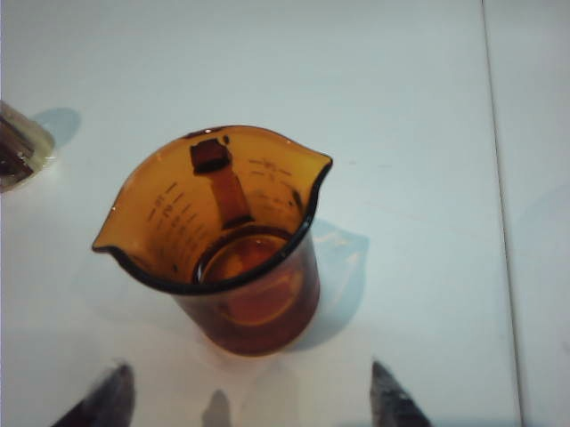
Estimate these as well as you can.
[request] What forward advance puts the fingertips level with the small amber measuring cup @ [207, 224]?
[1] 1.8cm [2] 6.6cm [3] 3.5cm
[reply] 2
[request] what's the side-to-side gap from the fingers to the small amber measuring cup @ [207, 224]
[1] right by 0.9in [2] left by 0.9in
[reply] 2
